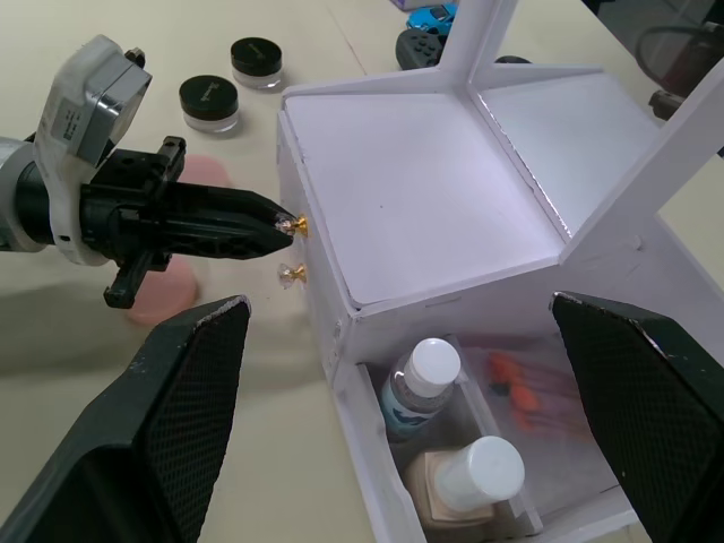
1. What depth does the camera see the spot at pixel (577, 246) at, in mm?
About 224 millimeters.
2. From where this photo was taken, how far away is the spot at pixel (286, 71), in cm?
About 48.3 centimeters.
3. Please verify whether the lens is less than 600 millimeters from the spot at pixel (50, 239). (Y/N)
Y.
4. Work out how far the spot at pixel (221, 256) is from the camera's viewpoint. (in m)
About 0.254 meters.
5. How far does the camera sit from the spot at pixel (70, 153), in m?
About 0.194 meters.
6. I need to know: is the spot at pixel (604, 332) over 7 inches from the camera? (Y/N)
N.
